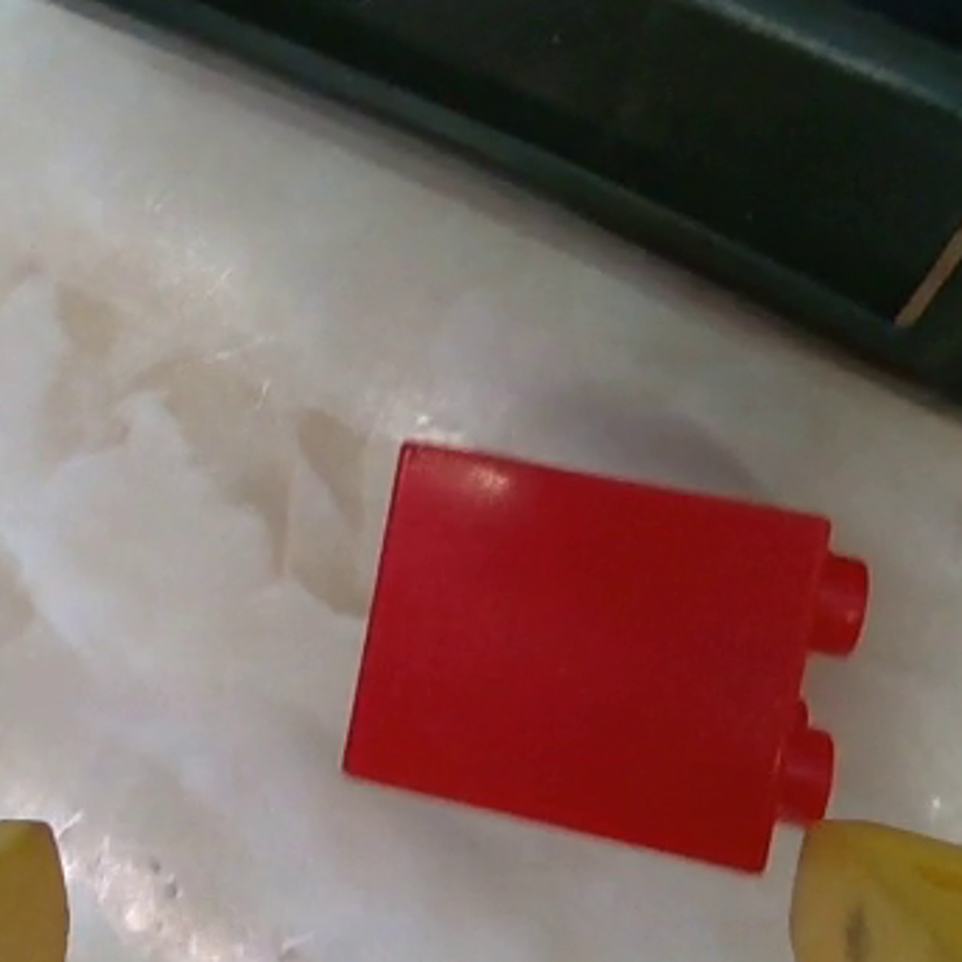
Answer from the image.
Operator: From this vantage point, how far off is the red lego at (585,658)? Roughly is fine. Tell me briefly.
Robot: In camera coordinates, the red lego at (585,658) has a depth of 4 in.
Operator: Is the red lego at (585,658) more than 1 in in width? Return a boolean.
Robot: true
